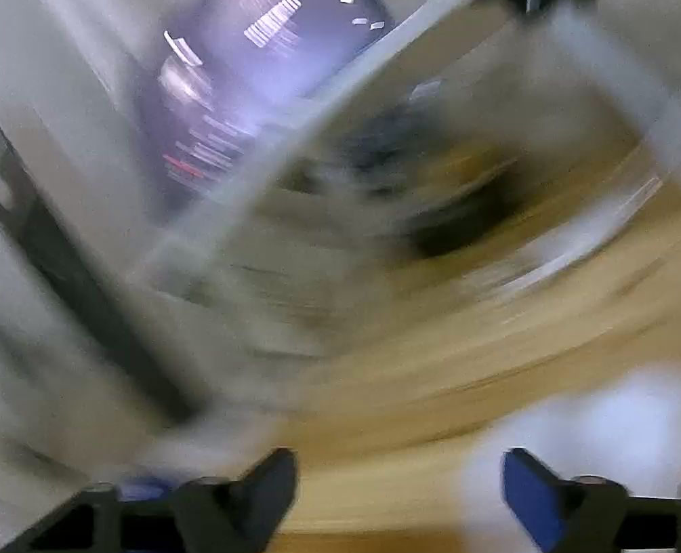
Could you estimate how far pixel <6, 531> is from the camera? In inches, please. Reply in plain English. From the lens, pixel <6, 531> is about 13.7 inches away.
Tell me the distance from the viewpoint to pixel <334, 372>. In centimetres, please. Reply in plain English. Seen from the camera, pixel <334, 372> lies at a depth of 59.1 centimetres.
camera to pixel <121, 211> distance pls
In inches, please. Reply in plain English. The range from the camera to pixel <121, 211> is 33.6 inches.
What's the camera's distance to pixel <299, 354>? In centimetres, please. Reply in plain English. Along the camera's viewing axis, pixel <299, 354> is 70.6 centimetres out.
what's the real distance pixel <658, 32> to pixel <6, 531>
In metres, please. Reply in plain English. Pixel <658, 32> and pixel <6, 531> sit about 0.824 metres from each other.
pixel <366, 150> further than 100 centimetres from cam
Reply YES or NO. NO
